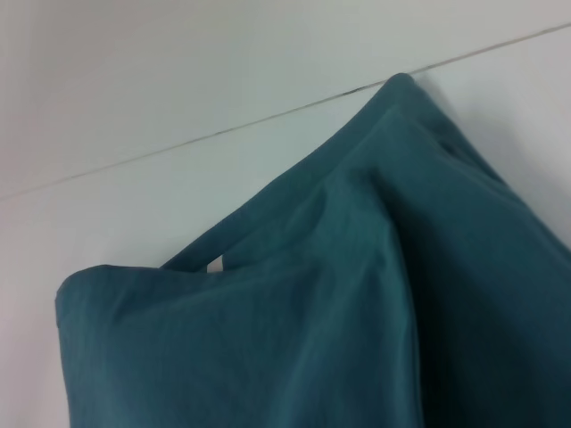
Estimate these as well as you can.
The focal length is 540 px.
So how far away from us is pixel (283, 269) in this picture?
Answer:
Roughly 309 mm
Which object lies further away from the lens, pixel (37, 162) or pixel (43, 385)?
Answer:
Pixel (37, 162)
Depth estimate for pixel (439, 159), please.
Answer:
Roughly 275 mm
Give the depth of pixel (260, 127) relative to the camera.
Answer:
Roughly 382 mm
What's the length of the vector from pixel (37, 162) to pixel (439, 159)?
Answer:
Roughly 429 mm
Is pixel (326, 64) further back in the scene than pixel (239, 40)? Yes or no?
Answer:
No
